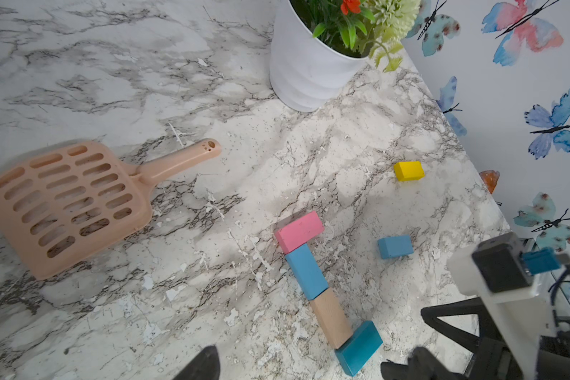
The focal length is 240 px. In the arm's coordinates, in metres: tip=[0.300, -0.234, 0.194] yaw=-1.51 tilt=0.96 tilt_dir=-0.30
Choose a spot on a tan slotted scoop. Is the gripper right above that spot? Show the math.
Tan slotted scoop: at (65, 208)
Where the gripper would land: (230, 339)
Offset right in the image ≈ -0.149 m
Offset up in the image ≈ 0.095 m
Image right, in the arm's axes = (cos(yaw), sin(yaw)) = (cos(-1.51), sin(-1.51)) = (0.061, -0.998)
Image up, in the arm's axes = (-sin(yaw), cos(yaw)) = (0.998, 0.061)
Move = offset right × image right + offset up × image up = -0.149 × (0.061, -0.998) + 0.095 × (0.998, 0.061) = (0.086, 0.154) m
Goal = tip + move = (0.300, -0.234) + (0.086, 0.154) = (0.386, -0.080) m
Length of the move = √(0.086² + 0.154²) = 0.176 m
Lined up (within 0.02 m)? 0.176 ≥ 0.02, so no
